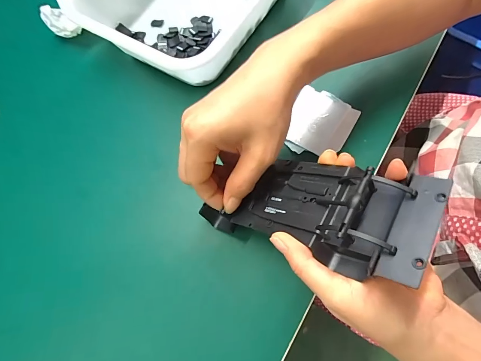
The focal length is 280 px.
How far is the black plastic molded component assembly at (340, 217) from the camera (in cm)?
20.5
